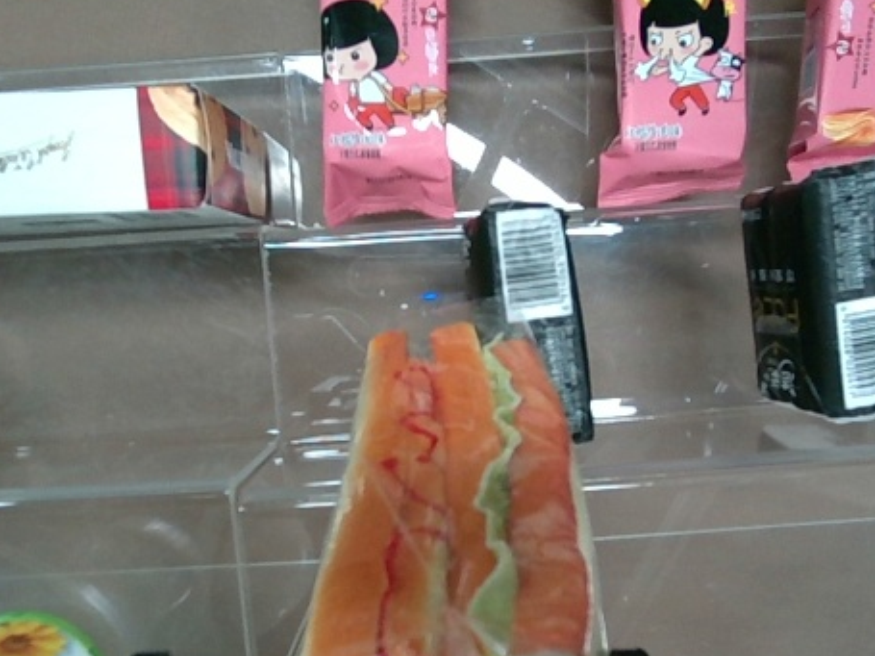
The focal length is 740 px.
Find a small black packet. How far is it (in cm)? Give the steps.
Position in the image: (824, 247)
Opposite edges: (816, 172), (835, 417)
Size in pixels = sqrt((835 - 816)^2 + (417 - 172)^2) = 246 px
Physical size ≈ 7.2 cm
Distance from the camera = focal length * physical size / size in pixels = 740 * 7.2 / 246 = 21.7 cm
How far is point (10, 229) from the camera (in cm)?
26.1
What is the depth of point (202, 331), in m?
0.357
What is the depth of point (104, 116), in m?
0.239
